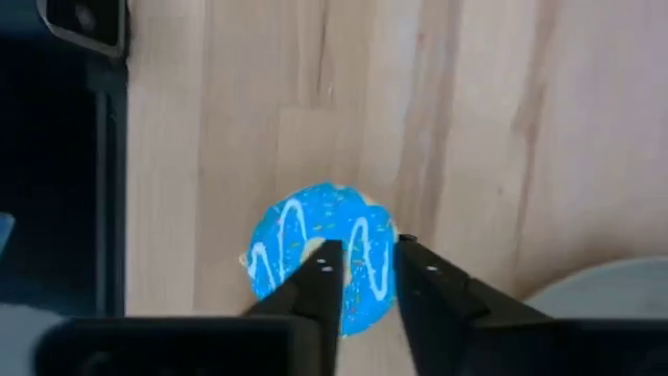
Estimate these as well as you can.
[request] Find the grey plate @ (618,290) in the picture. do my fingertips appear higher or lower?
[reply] Higher.
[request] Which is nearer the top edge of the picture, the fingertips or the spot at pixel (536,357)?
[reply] The fingertips.
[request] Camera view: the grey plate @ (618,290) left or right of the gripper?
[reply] Right.
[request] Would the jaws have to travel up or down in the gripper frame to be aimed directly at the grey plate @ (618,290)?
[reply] Down.
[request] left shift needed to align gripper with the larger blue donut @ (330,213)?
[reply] Yes.
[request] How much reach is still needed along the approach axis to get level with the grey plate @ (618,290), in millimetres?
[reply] 56mm.
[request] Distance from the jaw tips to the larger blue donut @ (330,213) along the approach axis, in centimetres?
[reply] 5.7cm.
